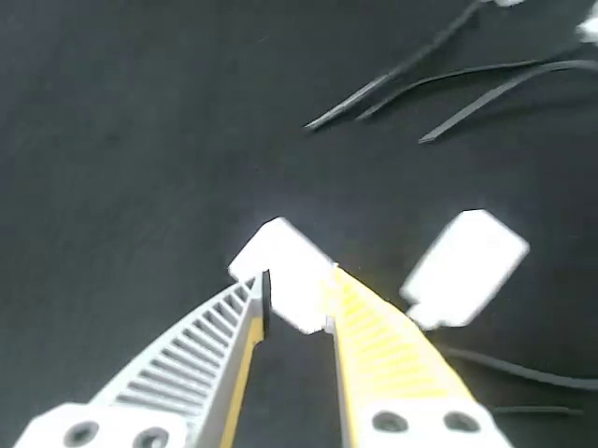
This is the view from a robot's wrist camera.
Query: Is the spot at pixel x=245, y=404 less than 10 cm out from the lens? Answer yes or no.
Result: no
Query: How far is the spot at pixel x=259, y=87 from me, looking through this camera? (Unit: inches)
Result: About 9.4 in from the camera.
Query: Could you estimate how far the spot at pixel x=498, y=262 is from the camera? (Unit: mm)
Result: 192 mm from the camera.
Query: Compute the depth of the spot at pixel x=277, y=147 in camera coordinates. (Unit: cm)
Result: 22.8 cm or so.
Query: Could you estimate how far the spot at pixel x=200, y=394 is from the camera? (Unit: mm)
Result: It's 83 mm away.
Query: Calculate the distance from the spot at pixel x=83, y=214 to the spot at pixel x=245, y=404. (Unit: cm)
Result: Looks like 12.5 cm.
